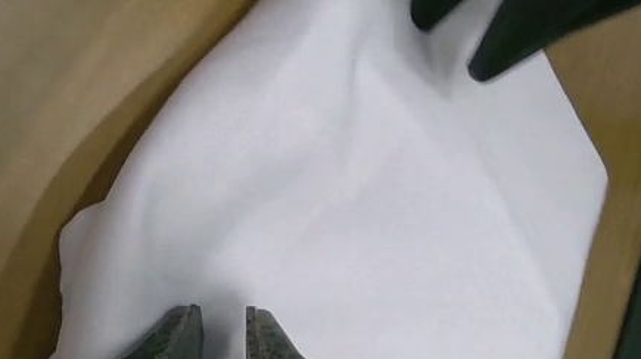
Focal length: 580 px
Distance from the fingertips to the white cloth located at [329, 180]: 6.4 centimeters.
